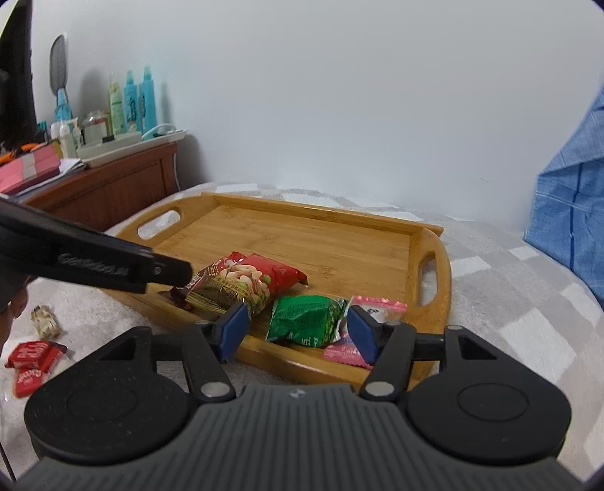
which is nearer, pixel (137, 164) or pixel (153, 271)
pixel (153, 271)
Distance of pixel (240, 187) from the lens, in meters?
0.587 m
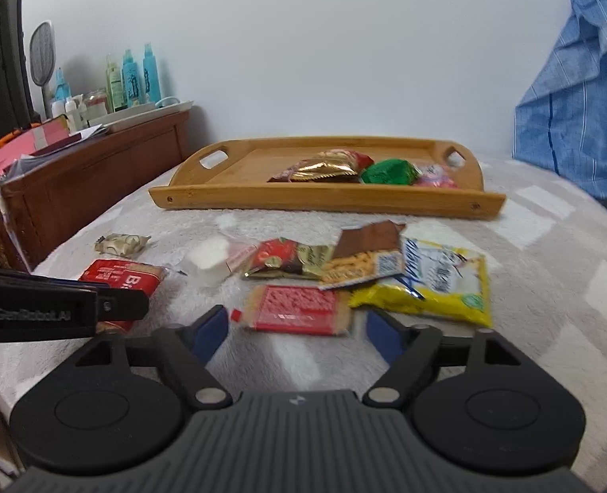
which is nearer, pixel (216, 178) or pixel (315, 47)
pixel (216, 178)
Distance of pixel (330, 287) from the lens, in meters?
0.182 m
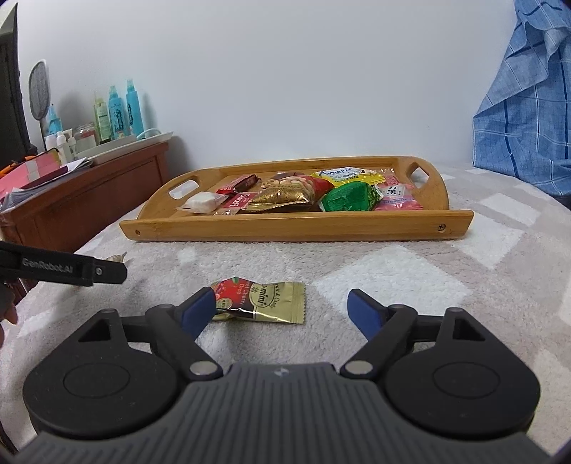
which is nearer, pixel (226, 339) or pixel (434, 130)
pixel (226, 339)
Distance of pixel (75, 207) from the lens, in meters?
0.386 m
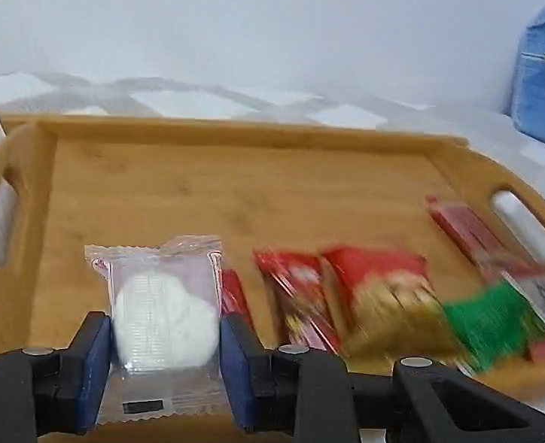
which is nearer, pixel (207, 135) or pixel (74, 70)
pixel (207, 135)
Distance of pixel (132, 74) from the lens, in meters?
0.581 m
